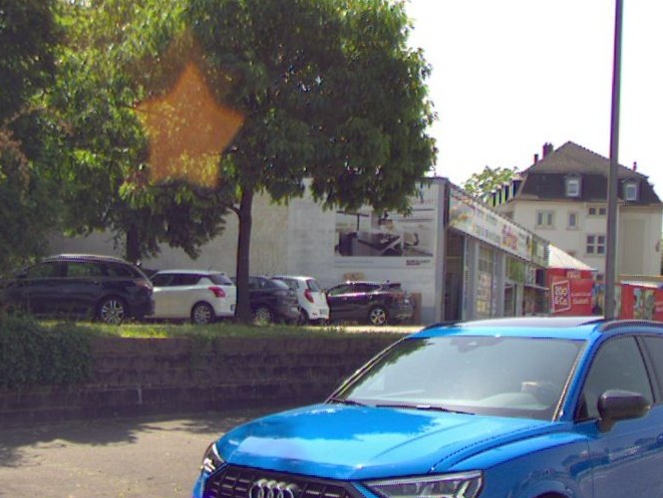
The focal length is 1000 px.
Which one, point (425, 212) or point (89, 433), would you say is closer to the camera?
point (89, 433)

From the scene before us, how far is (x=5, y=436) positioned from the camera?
11078mm

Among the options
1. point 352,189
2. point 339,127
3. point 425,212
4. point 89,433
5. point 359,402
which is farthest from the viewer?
point 425,212

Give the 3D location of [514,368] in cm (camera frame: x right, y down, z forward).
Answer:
(117, 77, 681)

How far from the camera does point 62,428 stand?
11952mm

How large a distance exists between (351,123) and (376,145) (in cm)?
51

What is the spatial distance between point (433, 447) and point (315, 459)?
0.54 metres

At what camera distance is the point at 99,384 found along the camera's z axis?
13.2m

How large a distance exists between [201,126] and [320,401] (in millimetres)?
13475

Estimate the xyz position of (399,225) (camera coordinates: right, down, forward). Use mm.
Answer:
(2507, -854, 39946)

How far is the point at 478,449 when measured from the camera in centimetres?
460

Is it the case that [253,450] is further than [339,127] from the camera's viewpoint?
No

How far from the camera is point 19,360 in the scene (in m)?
12.2

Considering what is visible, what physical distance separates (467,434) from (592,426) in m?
0.85

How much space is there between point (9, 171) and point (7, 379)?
2988 millimetres

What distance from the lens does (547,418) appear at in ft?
16.7

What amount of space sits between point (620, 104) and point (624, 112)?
6.4 inches

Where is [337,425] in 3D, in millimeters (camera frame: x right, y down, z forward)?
(23, 852, 5035)

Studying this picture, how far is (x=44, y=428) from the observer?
1192 cm

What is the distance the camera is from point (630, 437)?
5.49m

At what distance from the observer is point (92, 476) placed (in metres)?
8.71

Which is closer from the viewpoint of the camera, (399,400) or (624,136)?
(399,400)

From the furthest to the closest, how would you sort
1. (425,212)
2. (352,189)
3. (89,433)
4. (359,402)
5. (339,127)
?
(425,212) → (352,189) → (339,127) → (89,433) → (359,402)
